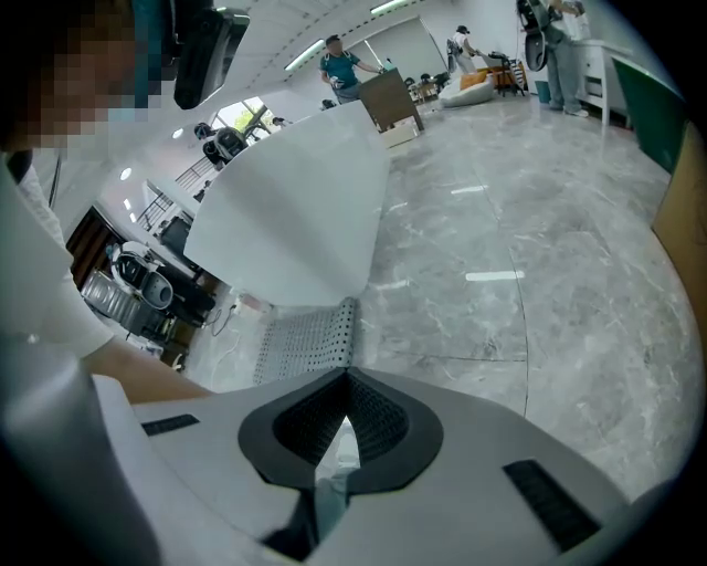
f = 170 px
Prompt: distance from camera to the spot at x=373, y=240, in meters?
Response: About 0.761 m.

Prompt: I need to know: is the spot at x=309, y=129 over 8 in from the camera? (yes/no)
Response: yes

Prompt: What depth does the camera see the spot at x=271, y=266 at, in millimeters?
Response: Looks like 530 mm.

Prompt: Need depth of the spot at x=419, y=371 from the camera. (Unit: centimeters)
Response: It's roughly 39.5 cm from the lens.

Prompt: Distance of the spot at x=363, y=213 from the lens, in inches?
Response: That's 27.7 in.

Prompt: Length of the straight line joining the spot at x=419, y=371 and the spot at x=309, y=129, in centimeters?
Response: The distance is about 82.6 cm.

